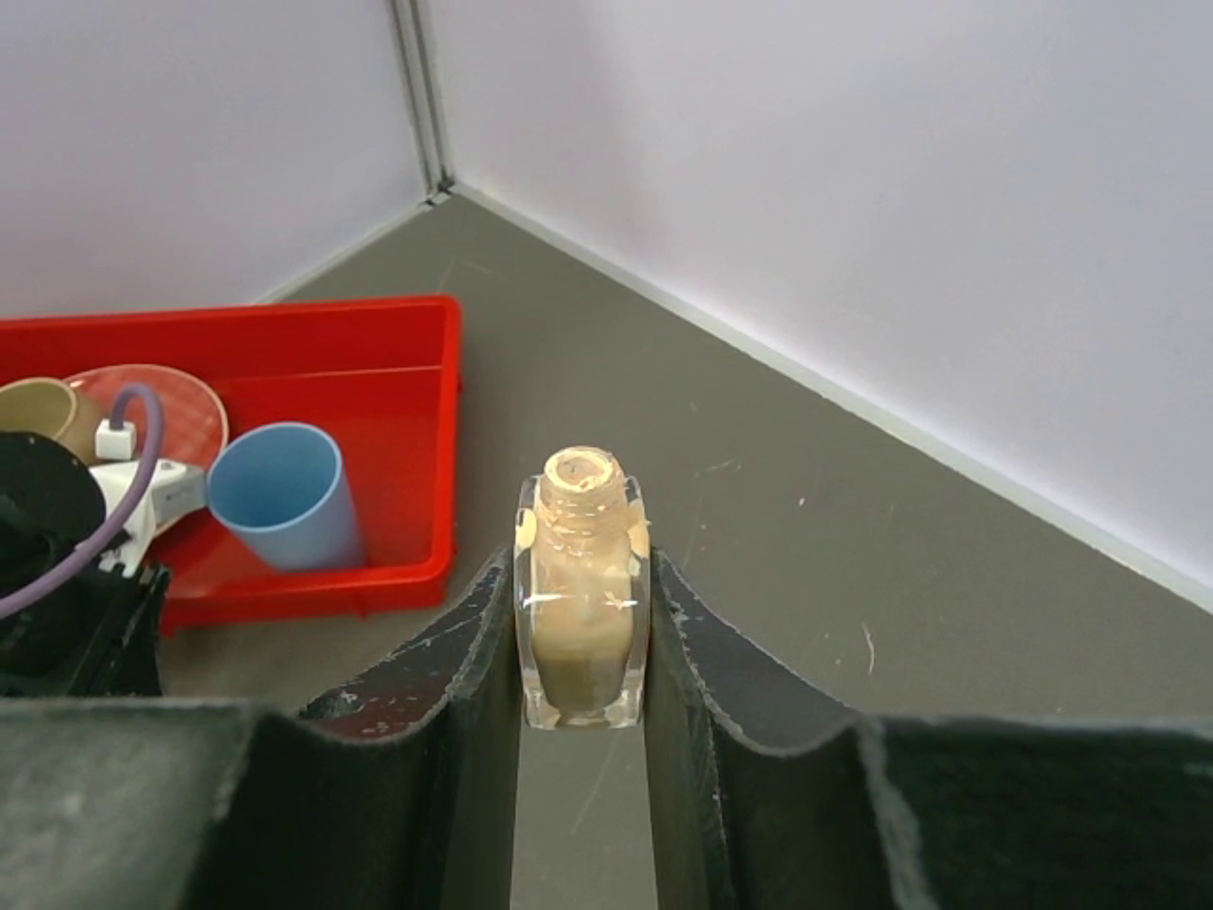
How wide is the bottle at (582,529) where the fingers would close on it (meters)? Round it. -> Around 0.02m, I'd say.
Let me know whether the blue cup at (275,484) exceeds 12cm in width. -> No.
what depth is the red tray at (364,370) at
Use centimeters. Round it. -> I'd estimate 72cm.
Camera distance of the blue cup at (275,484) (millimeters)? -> Depth: 533mm.
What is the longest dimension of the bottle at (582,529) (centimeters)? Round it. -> Roughly 5cm.
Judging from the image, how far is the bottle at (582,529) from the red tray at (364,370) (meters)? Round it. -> Approximately 0.66m.
